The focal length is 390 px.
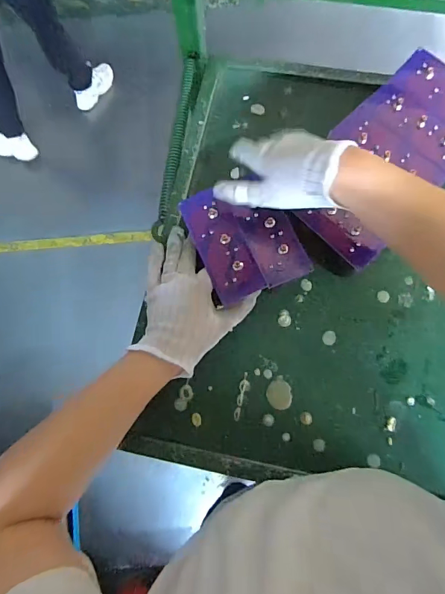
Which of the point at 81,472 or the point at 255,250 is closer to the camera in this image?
the point at 81,472

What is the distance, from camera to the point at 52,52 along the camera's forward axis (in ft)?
5.617

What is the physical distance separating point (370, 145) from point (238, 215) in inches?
7.22

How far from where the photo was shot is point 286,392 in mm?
437

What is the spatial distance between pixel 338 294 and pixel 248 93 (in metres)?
0.320

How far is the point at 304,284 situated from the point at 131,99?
197.2 centimetres

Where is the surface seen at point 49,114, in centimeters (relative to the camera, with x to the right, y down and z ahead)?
(-83.3, -87.9, 185.9)

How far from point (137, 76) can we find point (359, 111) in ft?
6.143

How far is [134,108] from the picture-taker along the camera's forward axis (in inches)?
81.83

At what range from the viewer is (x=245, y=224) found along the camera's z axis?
0.438m

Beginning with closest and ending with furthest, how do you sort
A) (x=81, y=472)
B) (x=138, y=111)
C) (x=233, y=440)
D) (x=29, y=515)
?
(x=29, y=515) → (x=81, y=472) → (x=233, y=440) → (x=138, y=111)

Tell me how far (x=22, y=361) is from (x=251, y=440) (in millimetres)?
1484

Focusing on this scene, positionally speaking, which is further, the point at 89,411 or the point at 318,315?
the point at 318,315

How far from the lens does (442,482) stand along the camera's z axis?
40.1 cm

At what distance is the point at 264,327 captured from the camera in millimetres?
461

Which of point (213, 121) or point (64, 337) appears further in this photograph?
point (64, 337)

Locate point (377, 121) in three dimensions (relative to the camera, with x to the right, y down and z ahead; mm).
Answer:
(188, -213, 468)

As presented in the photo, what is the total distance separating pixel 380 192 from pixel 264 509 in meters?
0.279

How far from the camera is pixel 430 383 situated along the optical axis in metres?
0.432

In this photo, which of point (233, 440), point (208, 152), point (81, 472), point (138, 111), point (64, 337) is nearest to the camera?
point (81, 472)

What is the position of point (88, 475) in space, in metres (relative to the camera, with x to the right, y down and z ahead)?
(-0.128, 0.170, 0.368)

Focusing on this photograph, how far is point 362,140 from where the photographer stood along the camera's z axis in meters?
0.460

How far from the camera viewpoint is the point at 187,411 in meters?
0.434
